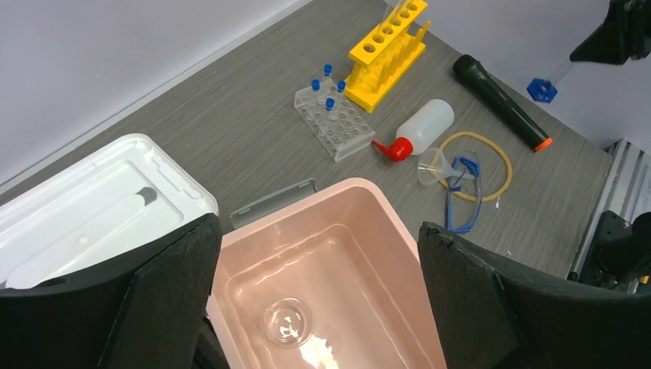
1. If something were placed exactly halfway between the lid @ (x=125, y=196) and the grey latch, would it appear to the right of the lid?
Yes.
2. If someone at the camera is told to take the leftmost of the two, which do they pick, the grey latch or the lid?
The lid.
